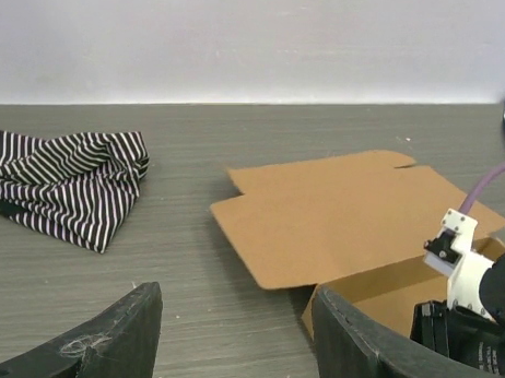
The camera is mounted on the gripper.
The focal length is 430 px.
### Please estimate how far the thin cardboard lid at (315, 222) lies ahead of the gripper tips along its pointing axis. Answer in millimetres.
Approximately 274 millimetres

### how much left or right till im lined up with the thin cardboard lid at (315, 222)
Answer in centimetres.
9.4 centimetres right

